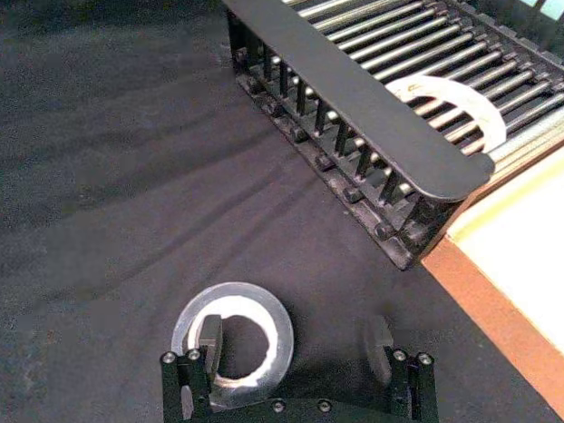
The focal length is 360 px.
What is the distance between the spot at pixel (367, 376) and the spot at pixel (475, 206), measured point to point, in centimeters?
10.8
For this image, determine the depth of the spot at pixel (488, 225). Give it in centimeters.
23.0
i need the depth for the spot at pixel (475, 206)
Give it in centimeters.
19.3
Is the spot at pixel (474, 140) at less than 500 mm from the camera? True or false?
true
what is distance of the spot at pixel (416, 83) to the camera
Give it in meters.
0.279
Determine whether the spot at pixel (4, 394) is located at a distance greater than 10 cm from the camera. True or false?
true
